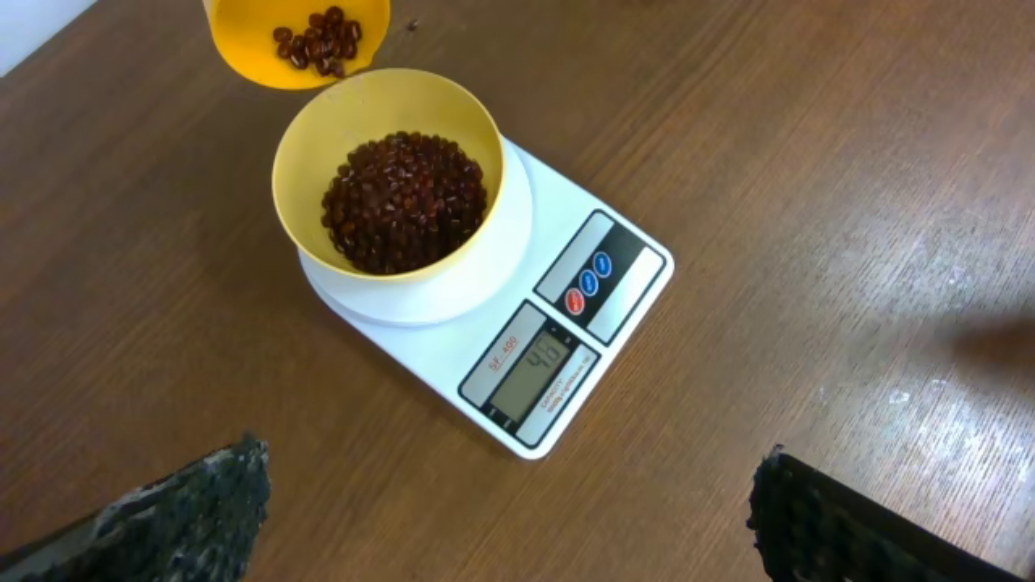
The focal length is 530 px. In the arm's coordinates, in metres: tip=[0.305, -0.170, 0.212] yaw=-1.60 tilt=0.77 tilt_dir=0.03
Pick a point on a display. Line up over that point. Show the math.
Display: pixel (540, 362)
Where the gripper would land: (534, 465)
Gap right in the picture ≈ 0.004 m
Gap up in the picture ≈ 0.057 m
Picture right, in the arm's axes = (cos(yaw), sin(yaw)) = (cos(-1.60), sin(-1.60)) = (-0.029, -1.000)
Picture up, in the arm's axes = (-sin(yaw), cos(yaw)) = (1.000, -0.029)
Move = gap right × picture right + gap up × picture up = 0.004 × (-0.029, -1.000) + 0.057 × (1.000, -0.029) = (0.057, -0.006) m
New position = tip + move = (0.305, -0.170) + (0.057, -0.006) = (0.362, -0.176) m
Distance to move = √(0.057² + (-0.006)²) = 0.057 m
Lined up already (within 0.02 m)? 0.057 ≥ 0.02, so no
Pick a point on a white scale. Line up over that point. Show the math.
White scale: pixel (508, 330)
Where the gripper would land: (534, 465)
Gap right in the picture ≈ -0.015 m
Gap up in the picture ≈ 0.076 m
Picture right, in the arm's axes = (cos(yaw), sin(yaw)) = (cos(-1.60), sin(-1.60)) = (-0.029, -1.000)
Picture up, in the arm's axes = (-sin(yaw), cos(yaw)) = (1.000, -0.029)
Move = gap right × picture right + gap up × picture up = -0.015 × (-0.029, -1.000) + 0.076 × (1.000, -0.029) = (0.076, 0.013) m
New position = tip + move = (0.305, -0.170) + (0.076, 0.013) = (0.381, -0.157) m
Distance to move = √(0.076² + 0.013²) = 0.077 m
Lined up already (within 0.02 m)? 0.077 ≥ 0.02, so no
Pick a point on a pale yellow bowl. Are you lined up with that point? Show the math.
Pale yellow bowl: pixel (385, 102)
Where the gripper would land: (534, 465)
Gap right in the picture ≈ -0.085 m
Gap up in the picture ≈ 0.197 m
Picture right, in the arm's axes = (cos(yaw), sin(yaw)) = (cos(-1.60), sin(-1.60)) = (-0.029, -1.000)
Picture up, in the arm's axes = (-sin(yaw), cos(yaw)) = (1.000, -0.029)
Move = gap right × picture right + gap up × picture up = -0.085 × (-0.029, -1.000) + 0.197 × (1.000, -0.029) = (0.199, 0.079) m
New position = tip + move = (0.305, -0.170) + (0.199, 0.079) = (0.504, -0.091) m
Distance to move = √(0.199² + 0.079²) = 0.214 m
Lined up (within 0.02 m)? 0.214 ≥ 0.02, so no
